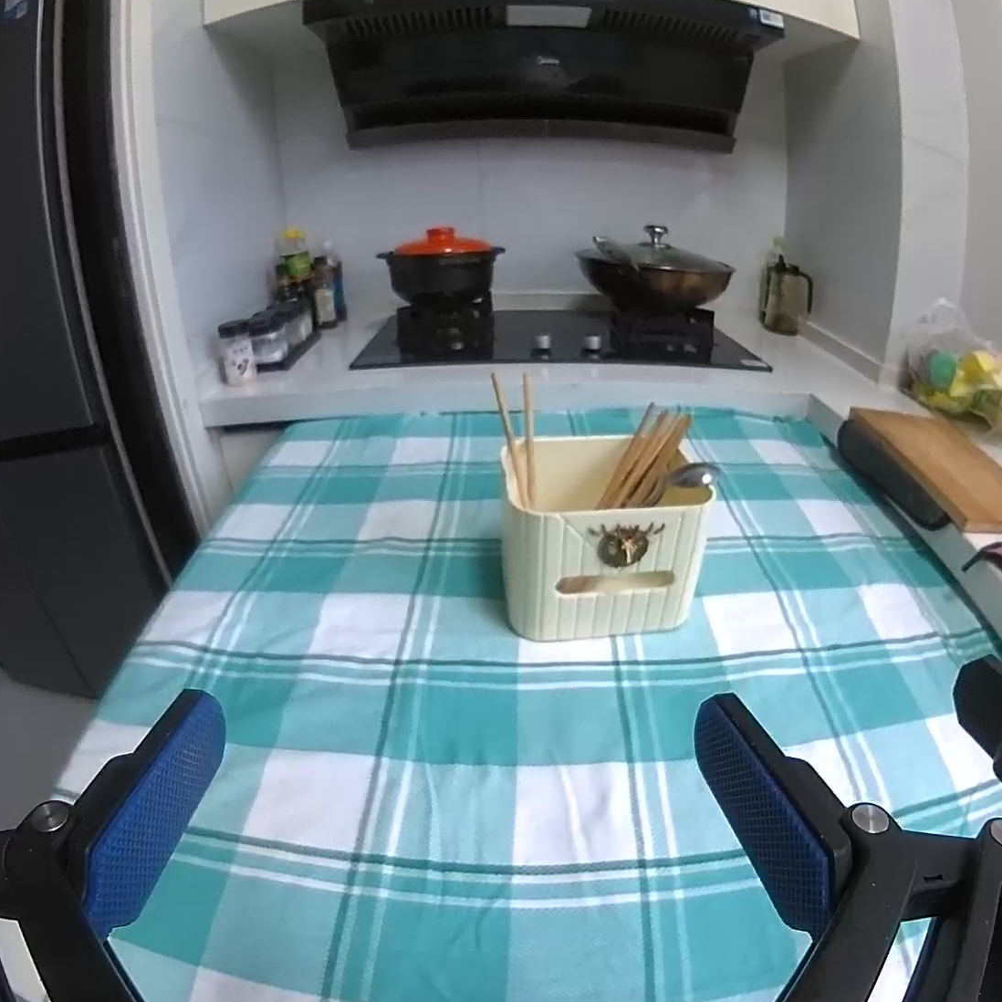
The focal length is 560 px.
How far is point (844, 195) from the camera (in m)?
0.807
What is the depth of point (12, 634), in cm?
120.1
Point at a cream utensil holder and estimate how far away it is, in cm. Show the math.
Location: (579, 571)
Edge pixels: (502, 539), (706, 537)
Size in pixels = sqrt((706 - 502)^2 + (539 - 537)^2) = 204 px
Real size ≈ 15.9 cm
Depth = focal length * real size / size in pixels = 560 * 15.9 / 204 = 43.6 cm
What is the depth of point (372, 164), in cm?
111.6
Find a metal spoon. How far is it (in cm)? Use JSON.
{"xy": [696, 473], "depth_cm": 42.3}
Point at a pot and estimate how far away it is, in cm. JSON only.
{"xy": [443, 266], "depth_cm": 94.7}
